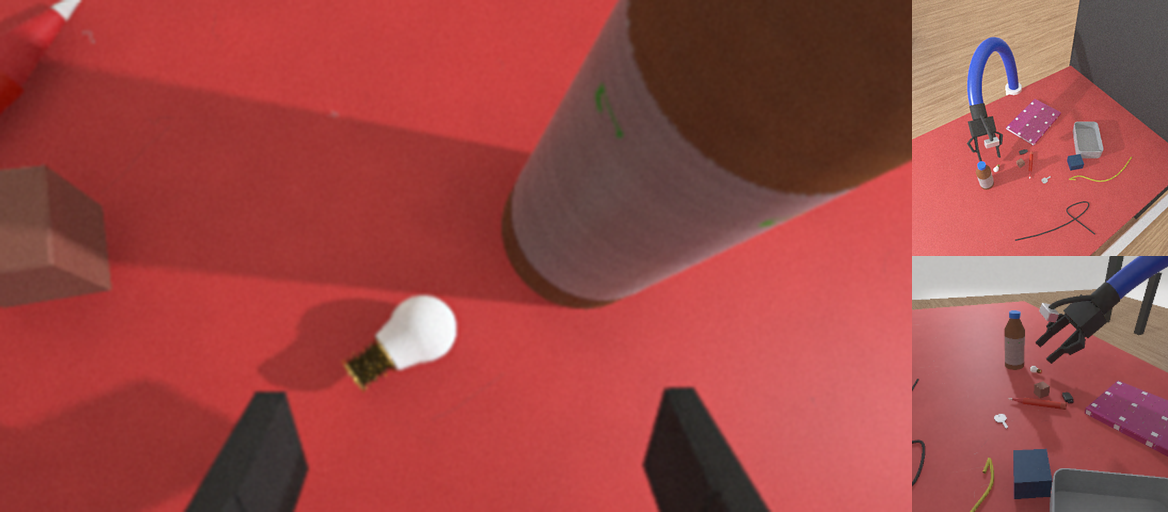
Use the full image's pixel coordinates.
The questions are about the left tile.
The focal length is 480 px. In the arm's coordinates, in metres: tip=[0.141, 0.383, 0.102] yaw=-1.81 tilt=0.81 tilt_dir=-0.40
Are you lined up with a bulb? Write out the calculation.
Bulb: pixel (405, 340)
Going straight down, the gripper lands at: (446, 422)
Error right in the picture ≈ -0.014 m
Error up in the picture ≈ 0.023 m
Picture right, in the arm's axes = (cos(yaw), sin(yaw)) = (cos(-1.81), sin(-1.81)) = (-0.237, -0.972)
Picture up, in the arm's axes = (-sin(yaw), cos(yaw)) = (0.972, -0.237)
Move = error right * picture right + error up * picture up = -0.014 * (-0.237, -0.972) + 0.023 * (0.972, -0.237) = (0.026, 0.008) m
Goal = tip + move = (0.141, 0.383) + (0.026, 0.008) = (0.167, 0.391) m
Length of the move = sqrt(0.026^2 + 0.008^2) = 0.027 m
Lined up (within 0.02 m)? 0.027 >= 0.02, so no
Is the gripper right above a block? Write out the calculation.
Block: pixel (13, 238)
Going straight down, the gripper lands at: (446, 422)
Error right in the picture ≈ -0.108 m
Error up in the picture ≈ 0.045 m
Picture right, in the arm's axes = (cos(yaw), sin(yaw)) = (cos(-1.81), sin(-1.81)) = (-0.237, -0.972)
Picture up, in the arm's axes = (-sin(yaw), cos(yaw)) = (0.972, -0.237)
Move = error right * picture right + error up * picture up = -0.108 * (-0.237, -0.972) + 0.045 * (0.972, -0.237) = (0.069, 0.094) m
Goal = tip + move = (0.141, 0.383) + (0.069, 0.094) = (0.210, 0.477) m
Length of the move = sqrt(0.069^2 + 0.094^2) = 0.117 m
Lined up (within 0.02 m)? 0.117 >= 0.02, so no
